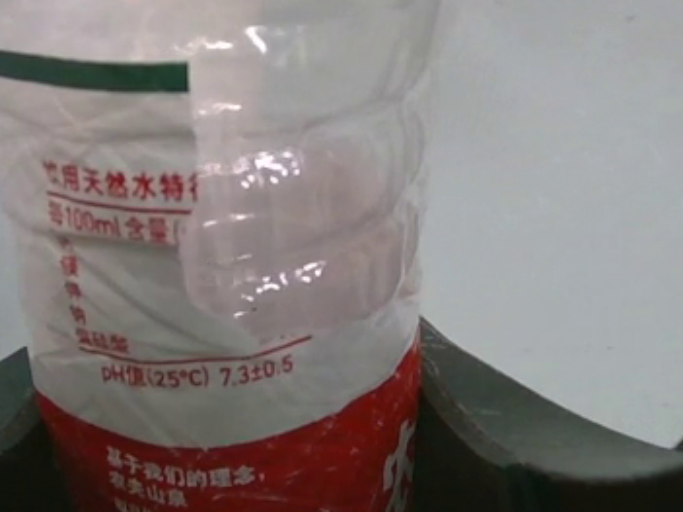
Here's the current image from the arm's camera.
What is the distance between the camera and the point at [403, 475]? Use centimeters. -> Along the camera's viewing axis, the point at [403, 475] is 9.8 cm out.
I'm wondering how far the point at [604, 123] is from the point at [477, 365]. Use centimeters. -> The real-world distance between the point at [477, 365] and the point at [604, 123] is approximately 17.4 cm.
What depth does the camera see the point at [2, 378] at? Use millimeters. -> The camera sees the point at [2, 378] at a depth of 96 mm.
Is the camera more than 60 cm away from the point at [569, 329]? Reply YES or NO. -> NO
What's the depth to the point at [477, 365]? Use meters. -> The distance from the camera to the point at [477, 365] is 0.106 m.
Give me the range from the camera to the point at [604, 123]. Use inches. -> Looking through the camera, the point at [604, 123] is about 10.1 in away.
